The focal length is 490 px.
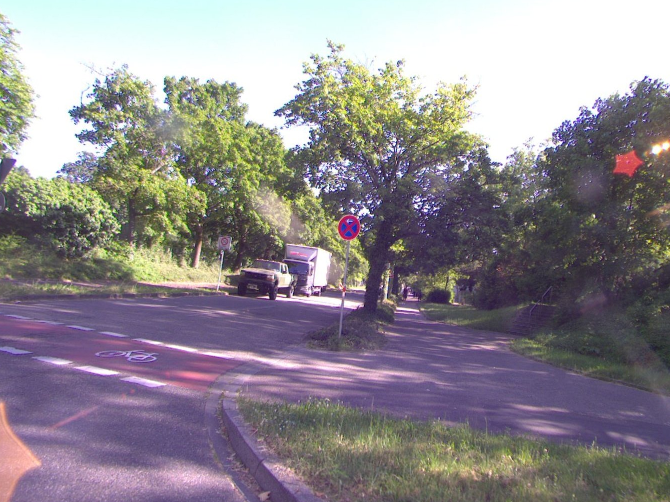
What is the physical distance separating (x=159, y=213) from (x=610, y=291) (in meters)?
21.4

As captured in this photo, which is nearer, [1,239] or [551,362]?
[551,362]

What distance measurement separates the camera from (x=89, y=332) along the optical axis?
9337 mm

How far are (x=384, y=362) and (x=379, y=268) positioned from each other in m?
10.5

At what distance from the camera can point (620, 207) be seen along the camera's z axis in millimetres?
18885

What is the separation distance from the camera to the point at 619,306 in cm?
1874

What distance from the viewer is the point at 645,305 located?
16545 millimetres

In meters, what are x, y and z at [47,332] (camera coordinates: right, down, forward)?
(-4.80, 1.33, 8.82)

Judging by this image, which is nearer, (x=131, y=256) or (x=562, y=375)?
(x=562, y=375)

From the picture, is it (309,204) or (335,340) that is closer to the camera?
(335,340)

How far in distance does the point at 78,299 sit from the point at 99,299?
3.21 feet

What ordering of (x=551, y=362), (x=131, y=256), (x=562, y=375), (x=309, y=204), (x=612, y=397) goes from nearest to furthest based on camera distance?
(x=612, y=397), (x=562, y=375), (x=551, y=362), (x=131, y=256), (x=309, y=204)

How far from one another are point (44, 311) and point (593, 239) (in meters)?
17.4

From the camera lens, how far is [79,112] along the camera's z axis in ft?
84.5

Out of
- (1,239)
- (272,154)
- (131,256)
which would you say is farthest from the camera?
(272,154)

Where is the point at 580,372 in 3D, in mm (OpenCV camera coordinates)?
(5819, 2767, 11031)

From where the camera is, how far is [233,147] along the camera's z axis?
3015 cm

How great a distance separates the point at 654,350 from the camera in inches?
496

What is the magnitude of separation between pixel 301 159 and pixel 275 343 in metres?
7.07

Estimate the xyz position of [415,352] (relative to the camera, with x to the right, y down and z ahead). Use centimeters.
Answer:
(201, 244, 1208)

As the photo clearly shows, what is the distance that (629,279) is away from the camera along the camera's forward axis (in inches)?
694

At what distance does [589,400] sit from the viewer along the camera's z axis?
817 centimetres

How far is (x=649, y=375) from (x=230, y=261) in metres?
36.0
